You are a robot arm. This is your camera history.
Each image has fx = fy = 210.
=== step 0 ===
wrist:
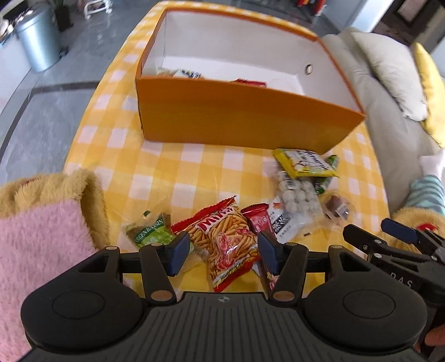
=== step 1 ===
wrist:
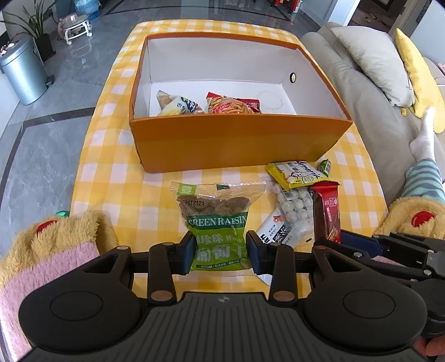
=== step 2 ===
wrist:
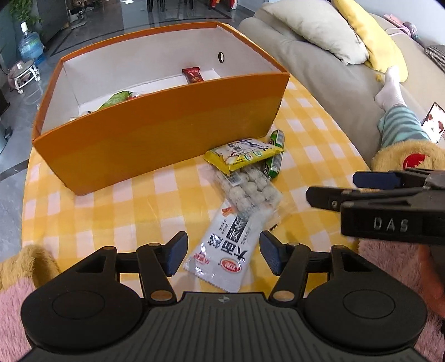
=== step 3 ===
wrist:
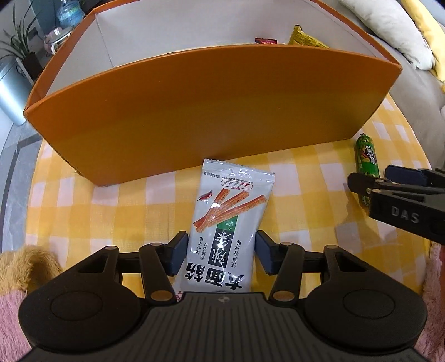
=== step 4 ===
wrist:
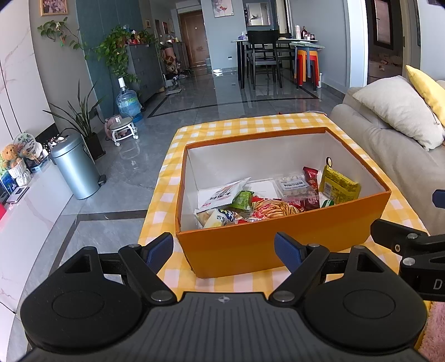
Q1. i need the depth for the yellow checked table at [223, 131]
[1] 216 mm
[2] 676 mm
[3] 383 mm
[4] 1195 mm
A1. [2] 676 mm

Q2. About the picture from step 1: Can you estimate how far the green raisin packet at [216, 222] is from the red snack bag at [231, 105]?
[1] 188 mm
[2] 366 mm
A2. [1] 188 mm

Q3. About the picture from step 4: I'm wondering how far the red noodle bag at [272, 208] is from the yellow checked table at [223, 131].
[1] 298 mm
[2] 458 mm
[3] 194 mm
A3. [2] 458 mm

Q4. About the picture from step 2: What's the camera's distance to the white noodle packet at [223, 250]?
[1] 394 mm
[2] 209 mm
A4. [2] 209 mm

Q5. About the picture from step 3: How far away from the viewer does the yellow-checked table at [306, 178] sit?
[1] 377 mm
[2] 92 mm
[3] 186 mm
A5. [3] 186 mm

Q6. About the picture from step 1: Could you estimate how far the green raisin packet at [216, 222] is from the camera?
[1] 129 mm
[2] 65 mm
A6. [1] 129 mm

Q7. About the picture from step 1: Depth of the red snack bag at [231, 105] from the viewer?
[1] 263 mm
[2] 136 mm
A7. [1] 263 mm

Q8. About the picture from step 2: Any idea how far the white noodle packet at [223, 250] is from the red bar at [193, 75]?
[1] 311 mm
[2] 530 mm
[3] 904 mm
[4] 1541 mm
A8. [1] 311 mm

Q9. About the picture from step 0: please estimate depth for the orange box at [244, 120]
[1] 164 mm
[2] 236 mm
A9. [2] 236 mm

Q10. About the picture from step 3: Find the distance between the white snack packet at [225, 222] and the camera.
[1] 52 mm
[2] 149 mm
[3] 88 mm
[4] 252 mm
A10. [2] 149 mm

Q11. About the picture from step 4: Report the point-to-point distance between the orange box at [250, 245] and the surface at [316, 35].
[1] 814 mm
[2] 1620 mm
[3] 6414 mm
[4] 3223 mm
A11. [4] 3223 mm

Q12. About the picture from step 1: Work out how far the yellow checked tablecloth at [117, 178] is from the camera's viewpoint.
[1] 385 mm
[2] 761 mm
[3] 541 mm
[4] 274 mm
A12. [4] 274 mm

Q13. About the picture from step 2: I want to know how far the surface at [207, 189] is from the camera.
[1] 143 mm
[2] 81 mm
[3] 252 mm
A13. [3] 252 mm

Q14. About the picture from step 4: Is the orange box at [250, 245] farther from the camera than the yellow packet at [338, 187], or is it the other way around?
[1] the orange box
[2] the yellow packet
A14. [2] the yellow packet

